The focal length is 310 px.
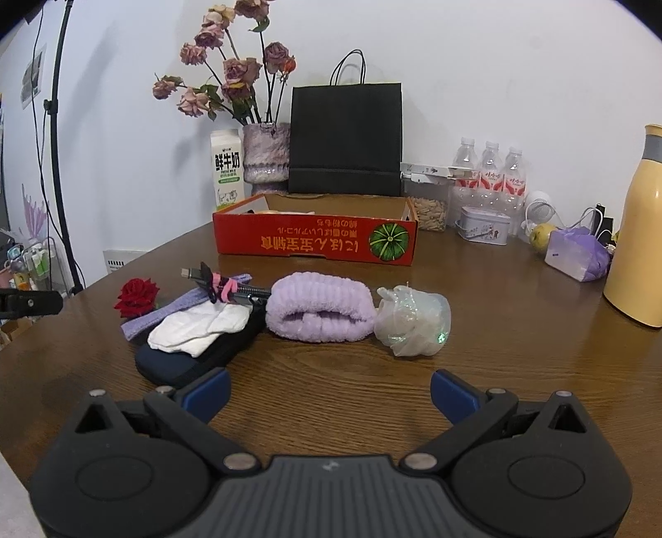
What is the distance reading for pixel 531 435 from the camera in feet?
0.19

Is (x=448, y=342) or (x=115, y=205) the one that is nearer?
(x=448, y=342)

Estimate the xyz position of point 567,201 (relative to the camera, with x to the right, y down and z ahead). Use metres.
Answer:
(0.618, -0.253, 0.603)

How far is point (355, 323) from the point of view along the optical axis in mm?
277

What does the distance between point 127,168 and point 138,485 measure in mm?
1232

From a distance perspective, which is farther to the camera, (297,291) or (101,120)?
(101,120)

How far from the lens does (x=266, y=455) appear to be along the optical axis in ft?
0.57

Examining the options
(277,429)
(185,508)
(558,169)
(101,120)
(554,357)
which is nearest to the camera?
(185,508)

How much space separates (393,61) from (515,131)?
34.4 cm

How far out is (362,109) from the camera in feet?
1.84

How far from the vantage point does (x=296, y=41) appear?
0.59m

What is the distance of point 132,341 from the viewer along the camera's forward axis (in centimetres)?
27.5

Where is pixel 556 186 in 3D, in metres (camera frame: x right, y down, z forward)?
(0.577, -0.287, 0.598)

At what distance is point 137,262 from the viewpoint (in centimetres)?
48.5

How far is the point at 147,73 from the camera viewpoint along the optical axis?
2.297ft

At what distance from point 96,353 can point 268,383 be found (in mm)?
200

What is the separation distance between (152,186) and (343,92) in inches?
29.20

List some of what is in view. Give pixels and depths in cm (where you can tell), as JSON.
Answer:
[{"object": "white cloth", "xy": [198, 327], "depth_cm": 22.9}, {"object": "tin", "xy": [484, 225], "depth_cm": 57.8}, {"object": "yellow flask", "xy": [639, 231]}, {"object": "dark blue pouch", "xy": [186, 362], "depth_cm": 20.9}, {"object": "red open box", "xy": [314, 242], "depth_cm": 46.2}, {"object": "purple packet", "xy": [577, 252], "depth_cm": 42.0}]
